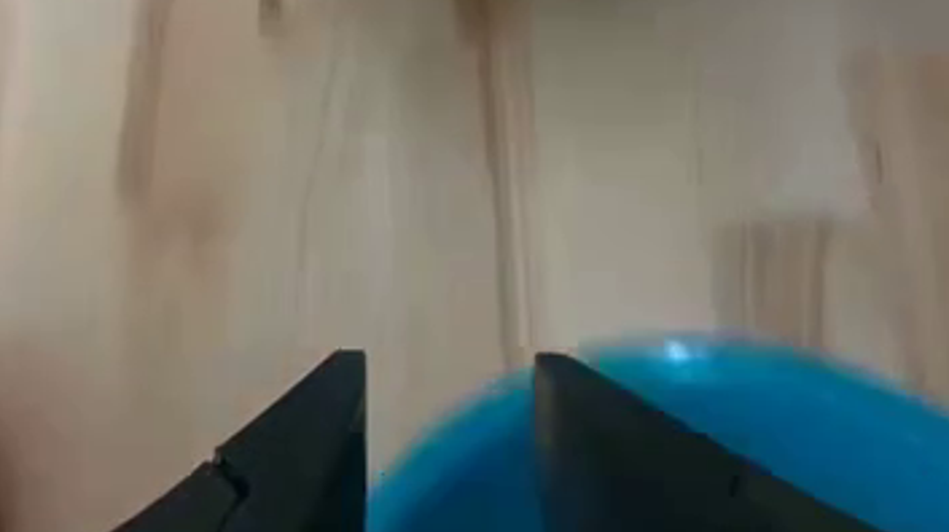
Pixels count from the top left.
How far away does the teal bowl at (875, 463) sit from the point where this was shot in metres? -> 0.184 m
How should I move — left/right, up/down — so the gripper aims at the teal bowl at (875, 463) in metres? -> right by 0.097 m, then down by 0.053 m
